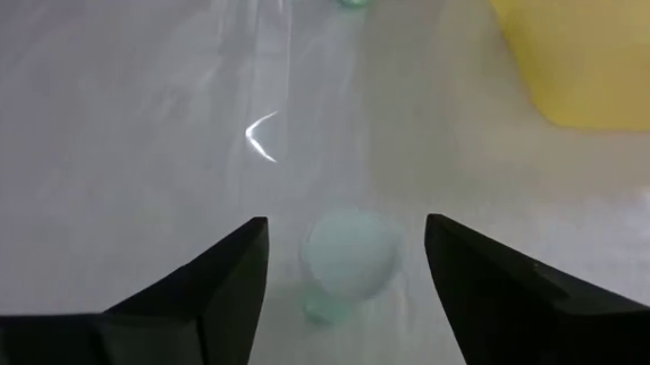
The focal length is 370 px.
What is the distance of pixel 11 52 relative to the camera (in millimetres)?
196

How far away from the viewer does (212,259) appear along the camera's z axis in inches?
3.04

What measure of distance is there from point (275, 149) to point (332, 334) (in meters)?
0.090

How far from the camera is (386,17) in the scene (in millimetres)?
239

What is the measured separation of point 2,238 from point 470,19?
28.2 centimetres

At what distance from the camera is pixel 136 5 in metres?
0.222

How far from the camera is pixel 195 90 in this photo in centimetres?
19.5

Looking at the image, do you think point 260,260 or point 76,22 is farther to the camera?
point 76,22

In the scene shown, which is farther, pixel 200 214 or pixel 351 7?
pixel 351 7

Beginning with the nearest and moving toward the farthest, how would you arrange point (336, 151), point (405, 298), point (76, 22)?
point (405, 298) → point (336, 151) → point (76, 22)

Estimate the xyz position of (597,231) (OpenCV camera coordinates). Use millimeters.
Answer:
(132, 24, 179)

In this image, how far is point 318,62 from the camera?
0.214 metres

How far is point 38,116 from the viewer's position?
0.179 metres

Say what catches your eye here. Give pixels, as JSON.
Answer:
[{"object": "white-capped medicine bottle", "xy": [349, 253]}]

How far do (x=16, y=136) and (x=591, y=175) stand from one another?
0.949ft

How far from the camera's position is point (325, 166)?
182 mm

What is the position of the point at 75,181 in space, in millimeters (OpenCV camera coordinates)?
(-113, 0, 165)

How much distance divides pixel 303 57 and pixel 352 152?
0.227ft
